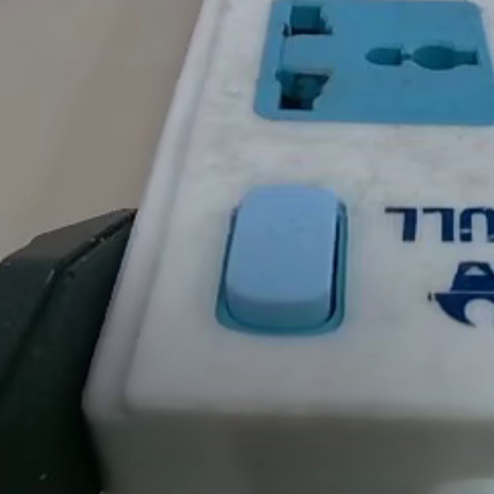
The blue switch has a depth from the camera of 7.8 cm.
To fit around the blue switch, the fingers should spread 1.2 cm.
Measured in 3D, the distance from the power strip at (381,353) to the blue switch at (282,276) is 1.2 cm.
